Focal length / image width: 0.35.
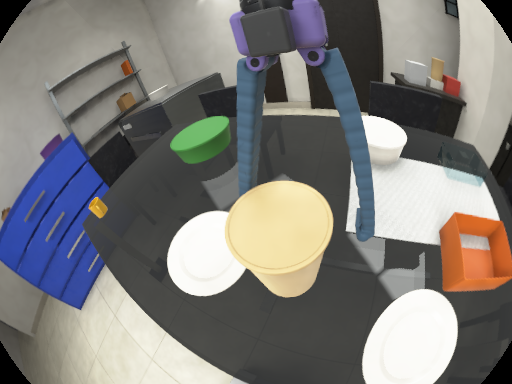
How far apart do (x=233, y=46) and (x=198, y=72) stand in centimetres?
98.6

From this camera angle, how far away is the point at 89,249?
1.225m

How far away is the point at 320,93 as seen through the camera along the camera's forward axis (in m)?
2.392

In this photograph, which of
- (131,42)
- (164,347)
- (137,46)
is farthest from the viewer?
(137,46)

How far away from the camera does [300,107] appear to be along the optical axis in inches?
107.82

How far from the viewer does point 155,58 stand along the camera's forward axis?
2573 millimetres

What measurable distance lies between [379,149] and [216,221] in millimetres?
572

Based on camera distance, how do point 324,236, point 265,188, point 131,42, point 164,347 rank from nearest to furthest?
point 324,236 → point 265,188 → point 164,347 → point 131,42

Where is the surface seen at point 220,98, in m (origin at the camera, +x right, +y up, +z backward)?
(-0.268, 0.706, -1.203)

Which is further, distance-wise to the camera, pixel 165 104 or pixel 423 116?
pixel 165 104

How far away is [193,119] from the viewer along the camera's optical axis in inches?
66.76

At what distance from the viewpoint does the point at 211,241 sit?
1.583 feet

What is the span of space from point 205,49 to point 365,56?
268.7 centimetres

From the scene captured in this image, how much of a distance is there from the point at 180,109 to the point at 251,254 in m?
1.742

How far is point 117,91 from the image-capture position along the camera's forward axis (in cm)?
214.4

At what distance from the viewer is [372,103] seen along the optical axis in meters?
0.794

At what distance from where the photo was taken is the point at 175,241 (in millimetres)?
494

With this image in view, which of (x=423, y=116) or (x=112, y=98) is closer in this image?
(x=423, y=116)

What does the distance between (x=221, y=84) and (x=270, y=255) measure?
2312 mm

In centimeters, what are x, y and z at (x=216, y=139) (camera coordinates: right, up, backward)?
(-17.4, 23.1, -75.1)

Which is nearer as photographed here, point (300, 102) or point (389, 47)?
point (389, 47)

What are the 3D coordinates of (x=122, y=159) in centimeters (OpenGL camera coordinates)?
(-145.9, 35.5, -154.8)

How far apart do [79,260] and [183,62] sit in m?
3.798
